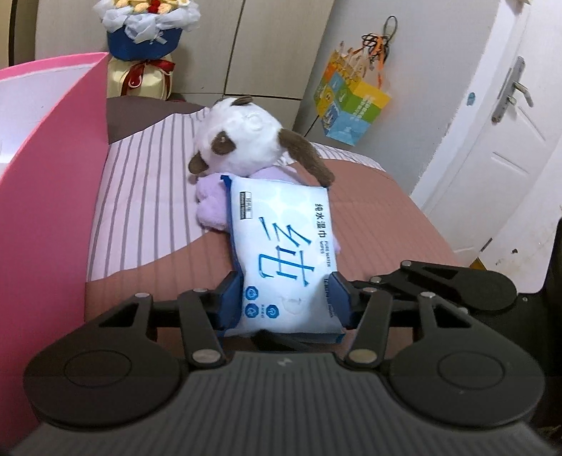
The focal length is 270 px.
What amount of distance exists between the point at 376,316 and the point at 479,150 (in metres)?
0.765

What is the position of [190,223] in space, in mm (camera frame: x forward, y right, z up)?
(203, -72, 3)

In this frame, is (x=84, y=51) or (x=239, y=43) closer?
(x=84, y=51)

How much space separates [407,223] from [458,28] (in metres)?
0.544

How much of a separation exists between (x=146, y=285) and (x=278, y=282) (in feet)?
0.281

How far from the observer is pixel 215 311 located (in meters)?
0.104

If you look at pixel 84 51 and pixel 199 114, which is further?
pixel 84 51

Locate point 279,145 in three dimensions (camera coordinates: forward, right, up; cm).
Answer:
(20.7, -0.1, 6.6)

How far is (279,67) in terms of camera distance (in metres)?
0.872

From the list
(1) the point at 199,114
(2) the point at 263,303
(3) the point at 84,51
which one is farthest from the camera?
(3) the point at 84,51

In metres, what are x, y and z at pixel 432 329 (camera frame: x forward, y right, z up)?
(0.066, 0.045, -0.031)

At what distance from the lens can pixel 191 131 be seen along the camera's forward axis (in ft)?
0.964

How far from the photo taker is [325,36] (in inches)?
33.54

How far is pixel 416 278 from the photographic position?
15.5 centimetres

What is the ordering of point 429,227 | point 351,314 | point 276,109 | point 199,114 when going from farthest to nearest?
1. point 276,109
2. point 199,114
3. point 429,227
4. point 351,314

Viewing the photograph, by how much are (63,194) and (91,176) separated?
0.073 m

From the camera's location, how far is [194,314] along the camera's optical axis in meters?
0.087

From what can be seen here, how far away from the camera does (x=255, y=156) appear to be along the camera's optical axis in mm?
203

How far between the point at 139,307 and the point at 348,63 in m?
0.773

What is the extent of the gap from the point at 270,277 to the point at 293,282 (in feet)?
0.048

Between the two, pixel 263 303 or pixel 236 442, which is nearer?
pixel 236 442

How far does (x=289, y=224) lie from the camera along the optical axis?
0.174 metres

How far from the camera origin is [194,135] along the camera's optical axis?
0.290 m
